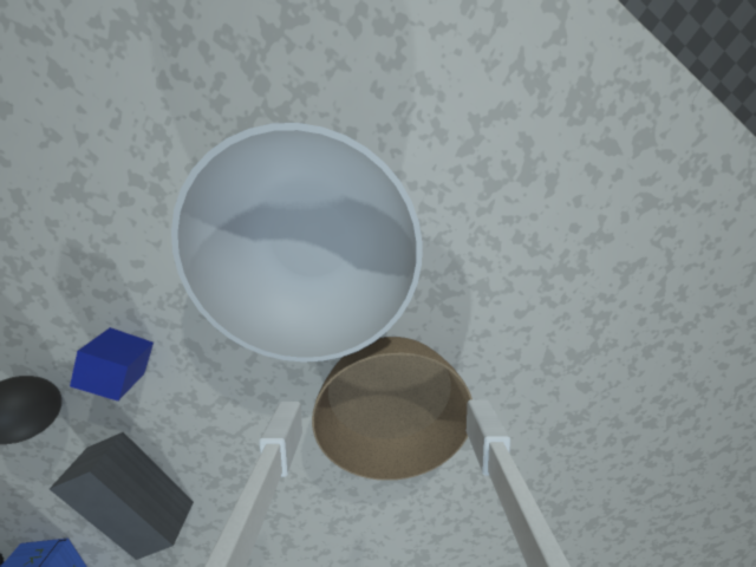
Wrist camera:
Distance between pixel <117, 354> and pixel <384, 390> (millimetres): 178 mm
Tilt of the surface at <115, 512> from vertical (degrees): 90°
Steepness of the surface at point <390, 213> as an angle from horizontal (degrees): 54°
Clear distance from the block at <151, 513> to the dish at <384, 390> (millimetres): 146 mm
